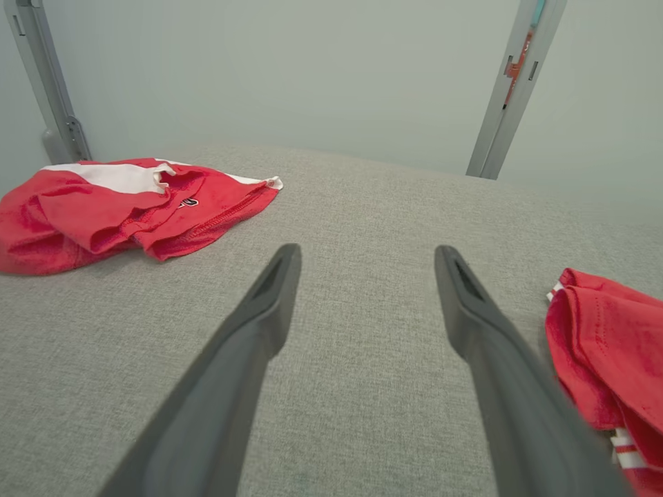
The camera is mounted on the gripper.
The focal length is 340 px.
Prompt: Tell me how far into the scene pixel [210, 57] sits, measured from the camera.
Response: 71.8 cm

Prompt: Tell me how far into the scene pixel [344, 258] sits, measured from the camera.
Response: 28.5 cm

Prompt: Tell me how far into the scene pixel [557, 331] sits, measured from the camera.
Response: 21.8 cm

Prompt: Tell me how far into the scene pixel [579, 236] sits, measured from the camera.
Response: 33.8 cm

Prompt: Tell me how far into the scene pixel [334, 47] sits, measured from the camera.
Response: 66.2 cm

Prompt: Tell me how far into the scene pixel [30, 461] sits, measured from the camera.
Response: 17.1 cm

